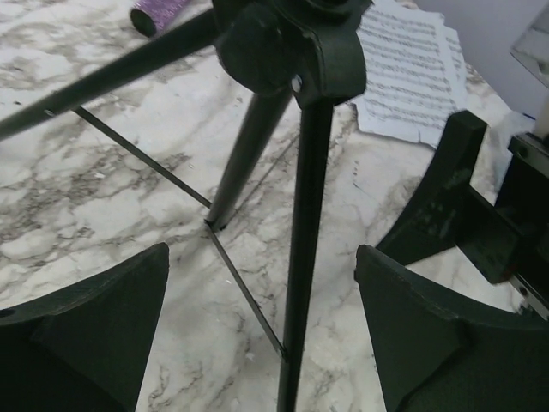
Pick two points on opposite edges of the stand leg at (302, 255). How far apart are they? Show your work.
True size ≈ 1.2 cm
Opposite edges: (290, 254), (314, 256)
Apparent size = √((314 − 290)² + (256 − 254)²) = 24 px
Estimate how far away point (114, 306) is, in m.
0.099
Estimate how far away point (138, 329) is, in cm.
11.6
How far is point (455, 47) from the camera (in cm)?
60.7
